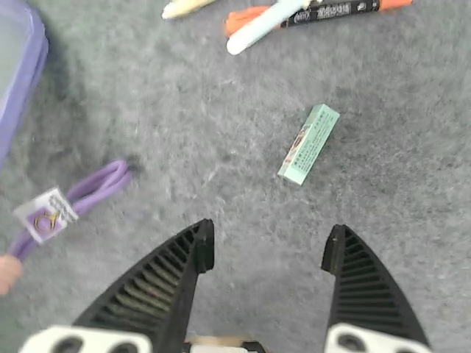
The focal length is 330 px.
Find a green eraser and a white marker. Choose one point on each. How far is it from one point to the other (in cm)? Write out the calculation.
Green eraser: pixel (309, 143), depth: about 24.1 cm
White marker: pixel (268, 22), depth: about 23.4 cm
Gap in the image plane: about 8.9 cm
Depth gap = 24.1 - 23.4 = 0.7 cm
Distance = sqrt(gap in the image plane^2 + depth gap^2) = sqrt(8.9^2 + 0.7^2) = 8.9 cm
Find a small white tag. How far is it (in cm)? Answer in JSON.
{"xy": [45, 214], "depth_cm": 22.8}
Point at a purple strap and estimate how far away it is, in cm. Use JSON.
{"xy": [81, 193], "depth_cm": 25.4}
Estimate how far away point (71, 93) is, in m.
0.253
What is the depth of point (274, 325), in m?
0.260
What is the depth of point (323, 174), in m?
0.258
